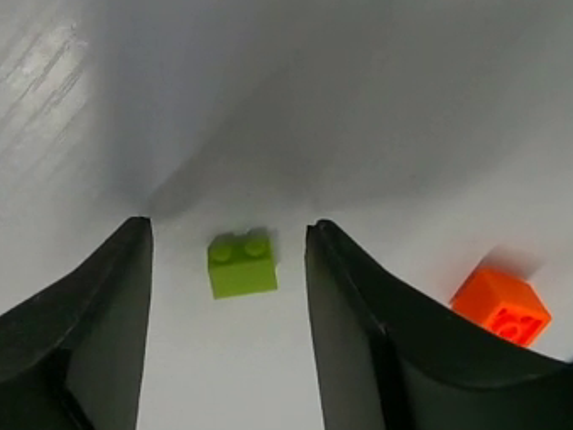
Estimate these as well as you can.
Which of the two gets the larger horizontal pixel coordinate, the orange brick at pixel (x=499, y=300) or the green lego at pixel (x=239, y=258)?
the orange brick
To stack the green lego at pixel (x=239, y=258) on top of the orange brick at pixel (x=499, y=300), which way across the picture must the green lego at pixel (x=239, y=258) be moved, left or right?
right
